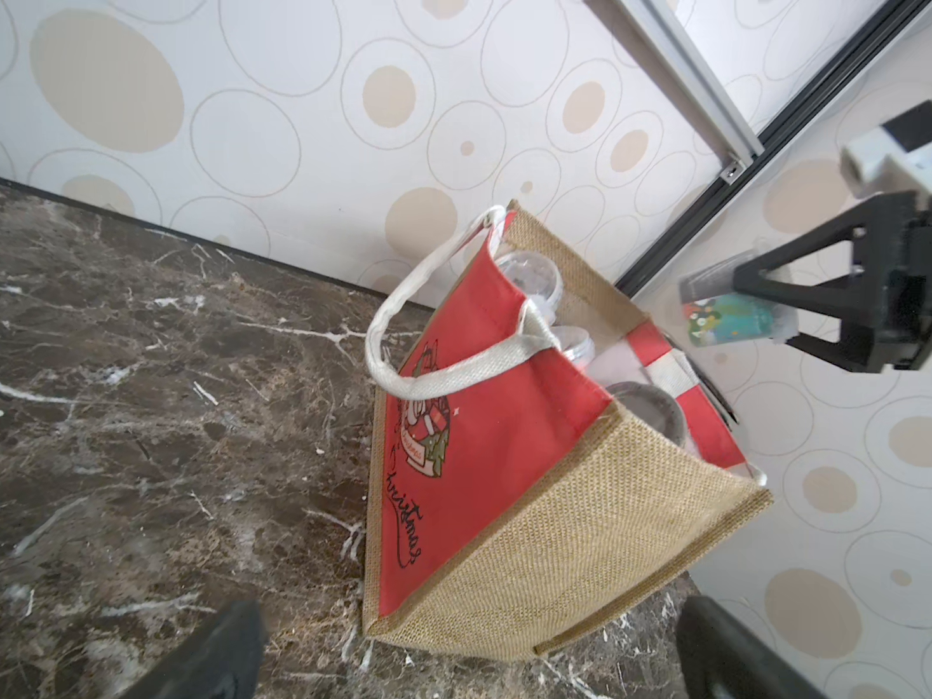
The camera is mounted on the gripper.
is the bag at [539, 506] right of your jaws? Yes.
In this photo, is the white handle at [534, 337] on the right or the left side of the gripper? right
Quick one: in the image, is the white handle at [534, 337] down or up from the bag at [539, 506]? up
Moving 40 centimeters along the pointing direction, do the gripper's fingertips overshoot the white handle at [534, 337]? Yes.
